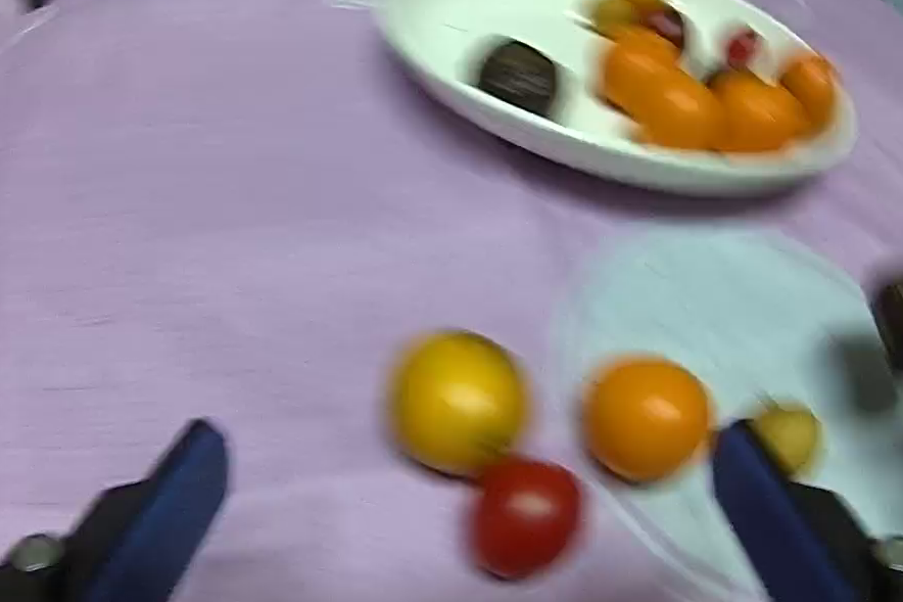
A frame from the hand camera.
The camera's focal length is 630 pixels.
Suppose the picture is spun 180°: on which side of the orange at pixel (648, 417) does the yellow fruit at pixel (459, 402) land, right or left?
right

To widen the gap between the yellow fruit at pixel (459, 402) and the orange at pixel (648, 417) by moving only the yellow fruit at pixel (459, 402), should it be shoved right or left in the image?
left

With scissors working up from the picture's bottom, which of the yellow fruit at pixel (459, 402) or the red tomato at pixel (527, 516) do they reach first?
the red tomato

